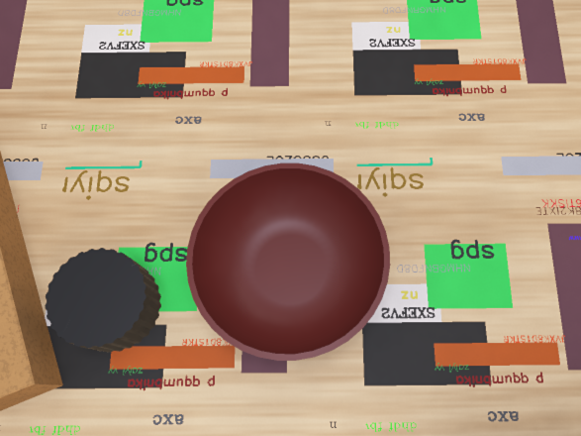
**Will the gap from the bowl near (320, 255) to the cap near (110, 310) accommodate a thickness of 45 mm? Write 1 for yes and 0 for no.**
0

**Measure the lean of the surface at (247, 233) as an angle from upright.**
About 59°.

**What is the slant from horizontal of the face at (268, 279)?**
About 0°.

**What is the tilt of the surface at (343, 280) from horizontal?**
About 29°.

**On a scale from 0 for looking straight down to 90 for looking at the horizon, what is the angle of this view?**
About 19°.

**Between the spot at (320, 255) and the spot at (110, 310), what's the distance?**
About 111 mm.

